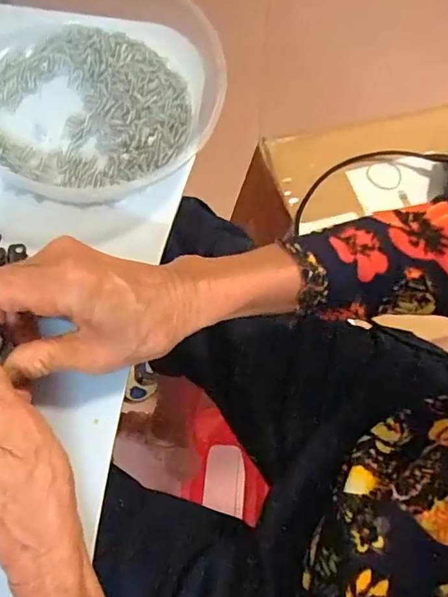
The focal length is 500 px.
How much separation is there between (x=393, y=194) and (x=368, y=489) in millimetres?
457

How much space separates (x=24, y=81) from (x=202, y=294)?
8.73 inches

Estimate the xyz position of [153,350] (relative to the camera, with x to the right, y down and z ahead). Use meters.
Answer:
(-0.040, 0.029, 0.267)

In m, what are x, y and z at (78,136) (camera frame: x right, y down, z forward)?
(-0.107, -0.117, 0.348)

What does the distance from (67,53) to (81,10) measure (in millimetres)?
43

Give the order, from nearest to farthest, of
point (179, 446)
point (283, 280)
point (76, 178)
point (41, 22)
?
point (283, 280), point (76, 178), point (41, 22), point (179, 446)

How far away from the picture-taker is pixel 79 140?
1.140 feet

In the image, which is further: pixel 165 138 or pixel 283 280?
pixel 165 138

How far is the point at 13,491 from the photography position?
0.212 m

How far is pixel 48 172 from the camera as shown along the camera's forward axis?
333 mm

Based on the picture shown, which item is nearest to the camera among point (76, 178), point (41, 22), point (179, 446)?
point (76, 178)

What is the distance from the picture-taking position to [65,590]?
216 mm

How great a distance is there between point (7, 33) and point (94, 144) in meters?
0.120

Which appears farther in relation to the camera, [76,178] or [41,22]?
[41,22]

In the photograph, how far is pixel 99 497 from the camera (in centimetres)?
27.1

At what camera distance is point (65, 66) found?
0.363 m

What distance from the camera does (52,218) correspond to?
328 mm

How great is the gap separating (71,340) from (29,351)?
2.3 centimetres

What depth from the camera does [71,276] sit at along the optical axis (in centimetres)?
23.3

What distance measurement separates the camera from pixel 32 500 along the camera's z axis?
215 mm

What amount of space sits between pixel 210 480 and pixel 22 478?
0.818 meters

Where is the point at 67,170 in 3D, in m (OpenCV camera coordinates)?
(-0.111, -0.090, 0.338)

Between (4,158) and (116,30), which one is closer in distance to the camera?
(4,158)
